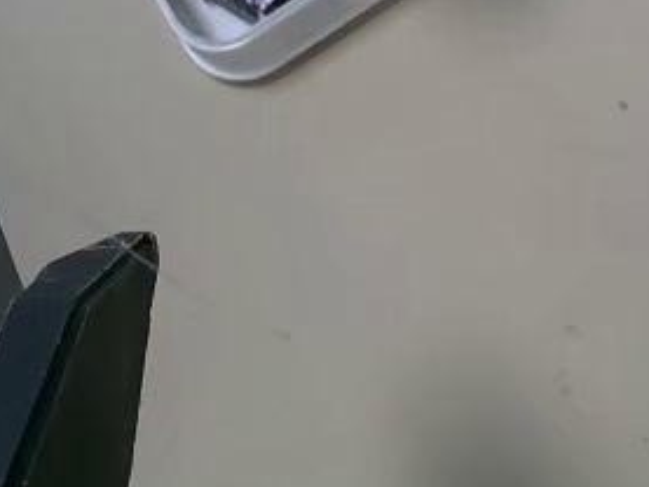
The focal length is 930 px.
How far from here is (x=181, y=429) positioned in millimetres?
210

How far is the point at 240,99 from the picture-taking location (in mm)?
230

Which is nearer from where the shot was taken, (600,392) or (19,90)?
(600,392)

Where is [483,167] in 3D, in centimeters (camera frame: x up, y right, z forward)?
(1.7, 3.6, 20.6)

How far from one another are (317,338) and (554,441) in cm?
5.5

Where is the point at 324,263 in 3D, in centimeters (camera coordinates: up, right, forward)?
(-0.4, 0.0, 21.1)

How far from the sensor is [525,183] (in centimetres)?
20.2

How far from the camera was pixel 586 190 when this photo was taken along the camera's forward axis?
0.20 meters

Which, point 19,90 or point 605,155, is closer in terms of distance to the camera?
point 605,155

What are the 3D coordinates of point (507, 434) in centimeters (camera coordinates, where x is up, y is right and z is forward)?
(-3.9, 3.7, 18.8)

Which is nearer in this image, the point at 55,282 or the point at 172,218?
the point at 55,282

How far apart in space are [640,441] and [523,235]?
0.05 meters

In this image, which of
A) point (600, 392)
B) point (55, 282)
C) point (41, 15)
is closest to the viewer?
point (55, 282)

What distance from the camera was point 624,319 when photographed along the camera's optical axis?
188 mm

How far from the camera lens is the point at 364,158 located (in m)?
0.21

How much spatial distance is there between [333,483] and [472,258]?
5.6 centimetres

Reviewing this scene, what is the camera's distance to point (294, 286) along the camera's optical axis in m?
0.21

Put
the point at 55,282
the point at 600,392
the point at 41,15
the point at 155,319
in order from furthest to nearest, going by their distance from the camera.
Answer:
the point at 41,15
the point at 155,319
the point at 600,392
the point at 55,282

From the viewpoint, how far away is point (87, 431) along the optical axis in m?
0.10

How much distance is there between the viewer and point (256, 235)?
0.22m

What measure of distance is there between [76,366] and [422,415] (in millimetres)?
114

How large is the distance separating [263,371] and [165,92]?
7.8 centimetres
